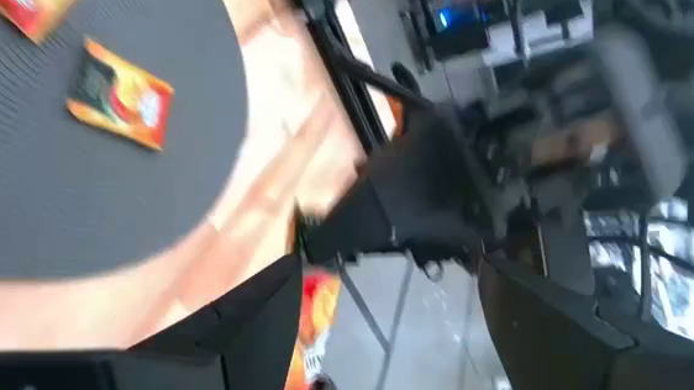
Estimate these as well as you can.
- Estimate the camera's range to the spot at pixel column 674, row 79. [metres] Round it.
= 0.19
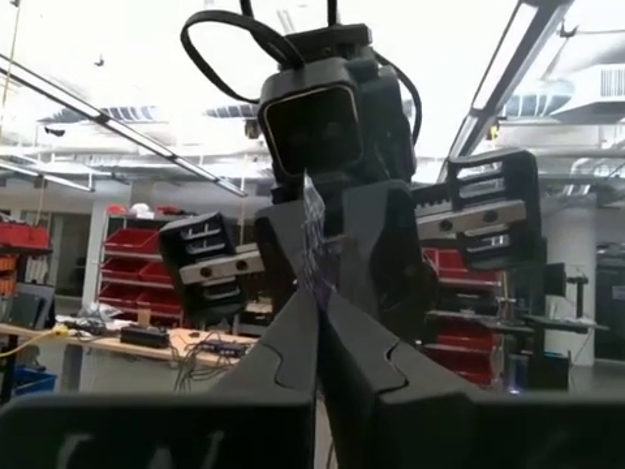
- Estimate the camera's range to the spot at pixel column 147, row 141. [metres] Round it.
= 4.38
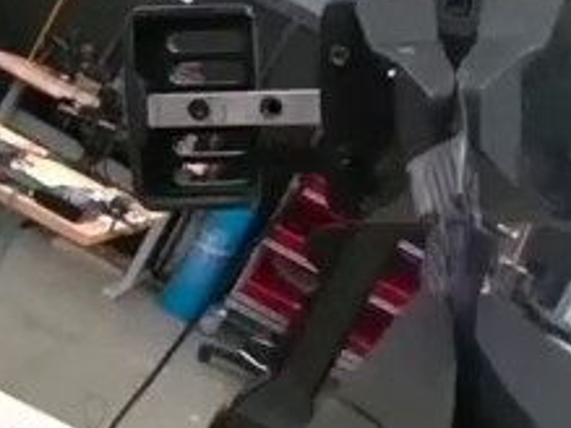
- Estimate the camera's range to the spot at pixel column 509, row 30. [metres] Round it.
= 0.19
